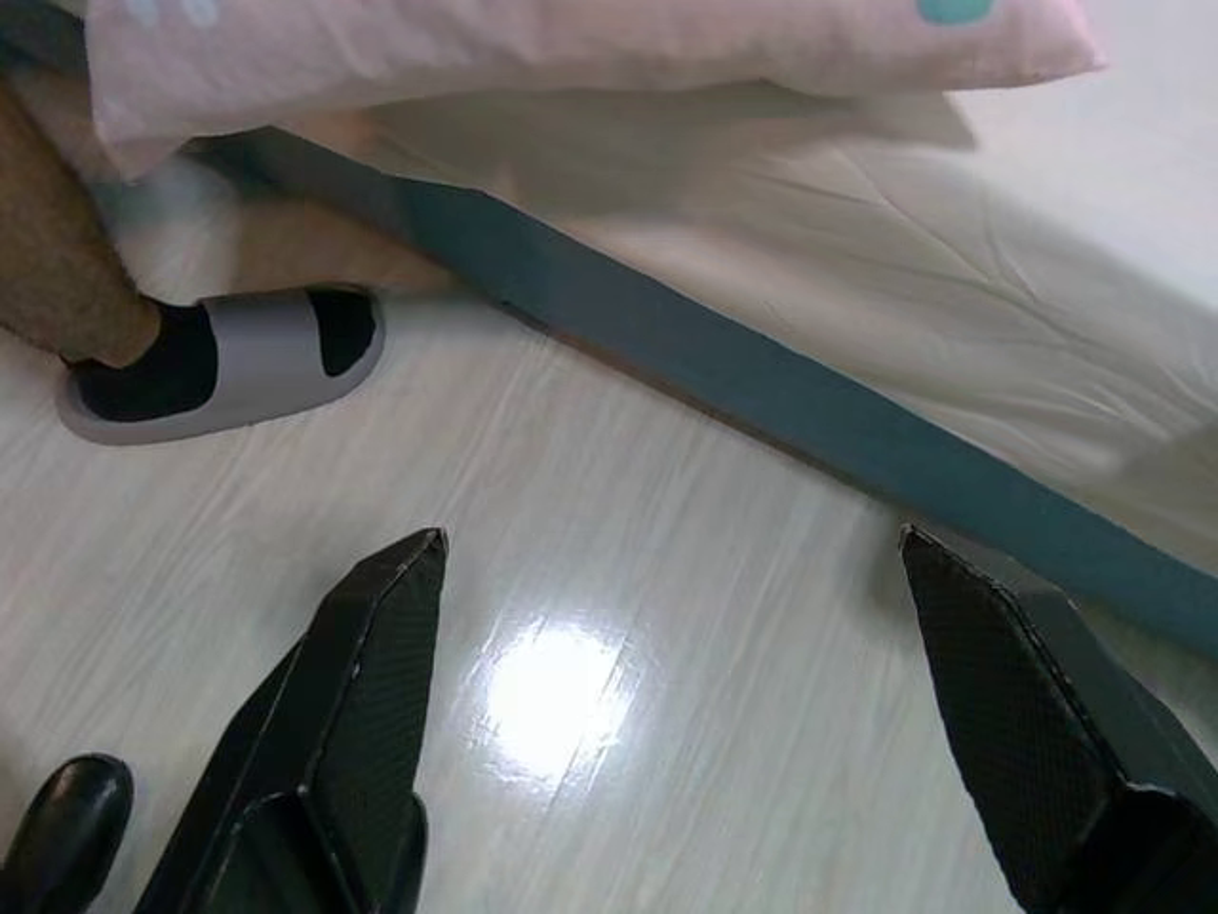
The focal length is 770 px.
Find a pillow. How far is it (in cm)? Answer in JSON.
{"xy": [183, 67], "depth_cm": 30.1}
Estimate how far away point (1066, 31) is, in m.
0.303
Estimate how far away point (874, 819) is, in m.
0.668
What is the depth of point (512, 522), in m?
0.689
